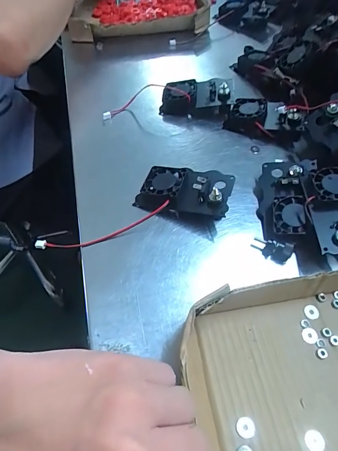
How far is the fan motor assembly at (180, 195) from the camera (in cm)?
31.6
